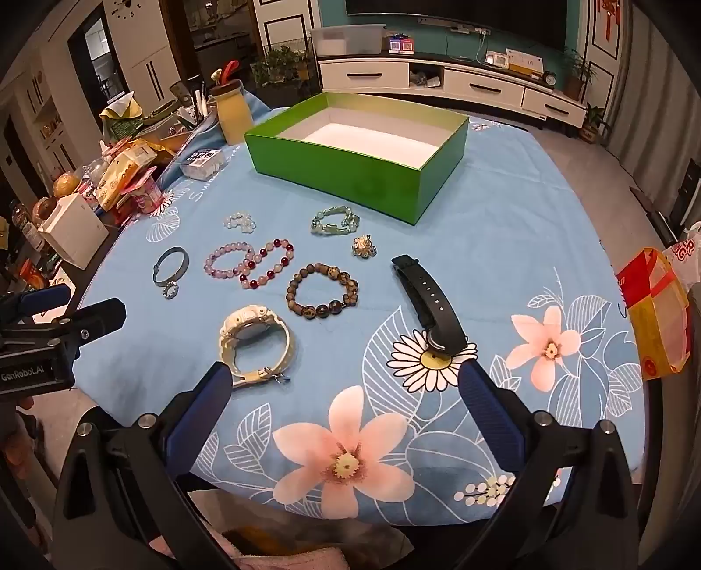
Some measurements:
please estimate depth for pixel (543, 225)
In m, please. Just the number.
0.281
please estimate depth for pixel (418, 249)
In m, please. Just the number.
0.273
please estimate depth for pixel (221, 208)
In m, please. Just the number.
0.349
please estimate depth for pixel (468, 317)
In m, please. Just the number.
0.225
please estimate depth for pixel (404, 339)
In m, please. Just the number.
0.221
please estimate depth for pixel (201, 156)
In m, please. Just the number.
0.401
